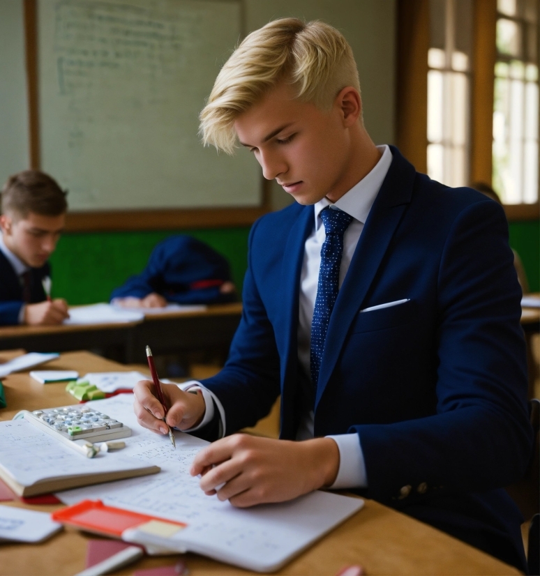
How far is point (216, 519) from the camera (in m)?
0.83
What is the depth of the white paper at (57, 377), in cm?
164.9
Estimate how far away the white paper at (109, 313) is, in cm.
305.3
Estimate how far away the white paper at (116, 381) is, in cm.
160.6
